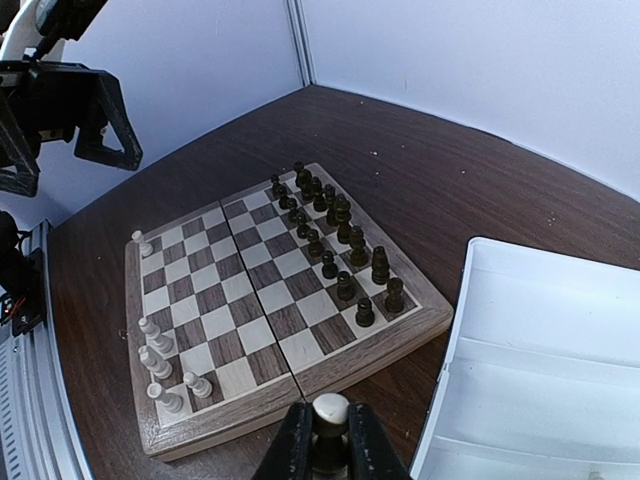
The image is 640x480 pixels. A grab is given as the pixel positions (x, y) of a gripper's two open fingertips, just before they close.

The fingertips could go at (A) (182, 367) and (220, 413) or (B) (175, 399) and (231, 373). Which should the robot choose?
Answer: A

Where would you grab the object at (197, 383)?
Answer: [[190, 364], [216, 412]]

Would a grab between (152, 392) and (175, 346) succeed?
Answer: No

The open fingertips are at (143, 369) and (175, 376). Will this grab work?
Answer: Yes

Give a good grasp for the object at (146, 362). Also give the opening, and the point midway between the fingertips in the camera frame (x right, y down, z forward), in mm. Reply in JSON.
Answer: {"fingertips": [[154, 383], [167, 352]], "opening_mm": 31, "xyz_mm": [-141, 113, 255]}

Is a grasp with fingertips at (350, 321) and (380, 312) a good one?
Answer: Yes

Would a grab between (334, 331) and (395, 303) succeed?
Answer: No

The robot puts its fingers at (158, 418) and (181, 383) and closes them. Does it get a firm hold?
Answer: Yes

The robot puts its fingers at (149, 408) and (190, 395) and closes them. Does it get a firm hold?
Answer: Yes

